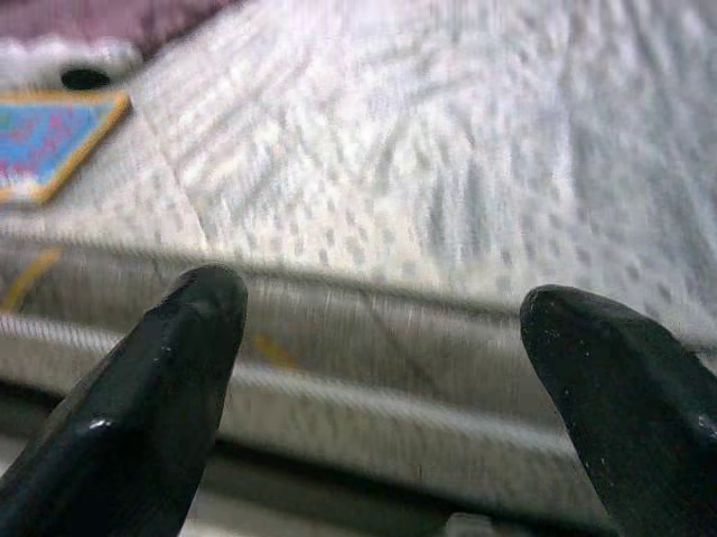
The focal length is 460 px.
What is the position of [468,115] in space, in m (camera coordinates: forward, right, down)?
(0.381, 0.092, -0.132)

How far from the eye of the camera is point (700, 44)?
433 millimetres

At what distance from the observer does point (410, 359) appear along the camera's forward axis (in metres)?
0.258

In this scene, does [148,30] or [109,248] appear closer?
[109,248]

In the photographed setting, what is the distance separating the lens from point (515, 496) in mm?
323

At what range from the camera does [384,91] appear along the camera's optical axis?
0.429m

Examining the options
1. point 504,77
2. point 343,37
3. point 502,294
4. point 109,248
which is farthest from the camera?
point 343,37

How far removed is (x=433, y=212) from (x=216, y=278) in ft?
0.741

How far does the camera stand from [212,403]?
0.082 meters

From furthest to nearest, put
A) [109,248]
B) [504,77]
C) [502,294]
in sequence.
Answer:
[504,77]
[109,248]
[502,294]

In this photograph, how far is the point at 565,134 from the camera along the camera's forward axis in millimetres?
347

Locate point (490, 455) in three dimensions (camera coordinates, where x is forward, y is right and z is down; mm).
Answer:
(286, 83, 117)

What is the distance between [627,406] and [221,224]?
0.289 meters

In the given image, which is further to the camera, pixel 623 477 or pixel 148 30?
pixel 148 30

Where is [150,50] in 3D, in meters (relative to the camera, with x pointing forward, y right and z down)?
(0.559, -0.259, -0.275)

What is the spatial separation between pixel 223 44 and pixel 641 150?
493mm

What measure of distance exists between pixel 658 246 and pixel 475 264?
0.106 meters

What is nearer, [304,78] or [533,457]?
[533,457]

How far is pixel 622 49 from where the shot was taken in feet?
1.449

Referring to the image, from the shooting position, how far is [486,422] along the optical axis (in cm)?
26.1

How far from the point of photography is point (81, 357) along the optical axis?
0.353 metres

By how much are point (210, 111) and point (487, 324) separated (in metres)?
0.347

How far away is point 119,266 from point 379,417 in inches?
7.88
